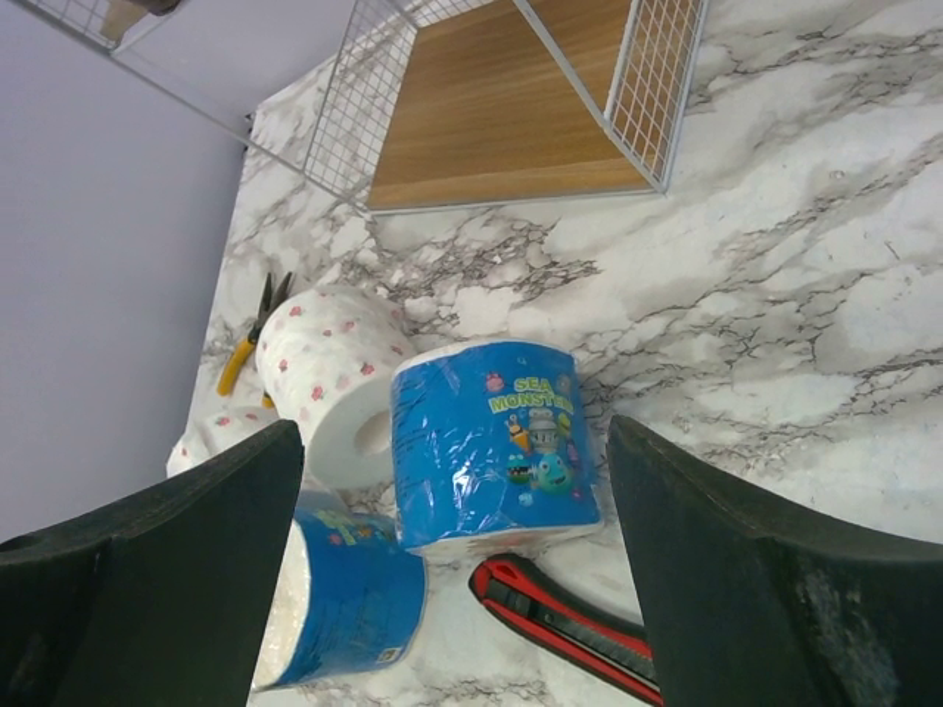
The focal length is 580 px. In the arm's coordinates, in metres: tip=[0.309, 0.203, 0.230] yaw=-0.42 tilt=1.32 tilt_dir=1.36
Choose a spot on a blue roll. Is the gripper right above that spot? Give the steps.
Blue roll: pixel (492, 463)
Going straight down, the gripper lands at: (720, 506)
Offset right in the picture ≈ -0.075 m
Offset up in the picture ≈ 0.018 m
Picture right, in the arm's axes = (cos(yaw), sin(yaw)) = (cos(-0.42), sin(-0.42)) = (0.913, -0.408)
Picture up, in the arm's axes = (-sin(yaw), cos(yaw)) = (0.408, 0.913)
Move = offset right · picture right + offset up · picture up = -0.075 · (0.913, -0.408) + 0.018 · (0.408, 0.913) = (-0.061, 0.047) m
Target = tip + move = (0.309, 0.203) + (-0.061, 0.047) = (0.248, 0.250) m
Distance to move = √((-0.061)² + 0.047²) = 0.077 m
Lined up (within 0.02 m)? 0.077 ≥ 0.02, so no
